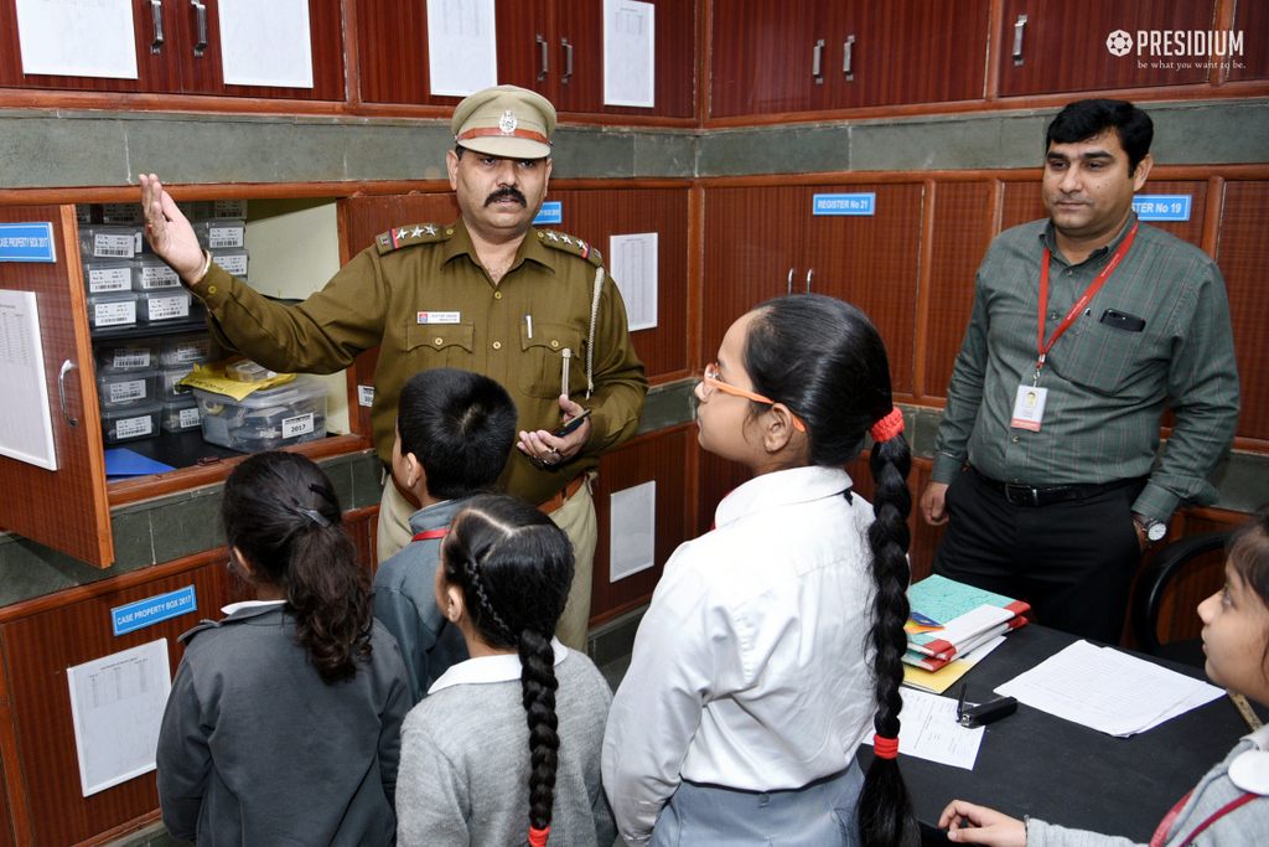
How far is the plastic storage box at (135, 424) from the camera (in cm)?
265.2
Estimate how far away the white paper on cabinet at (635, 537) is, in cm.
373.4
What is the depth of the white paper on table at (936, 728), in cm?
169.6
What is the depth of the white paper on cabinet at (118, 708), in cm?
237.3
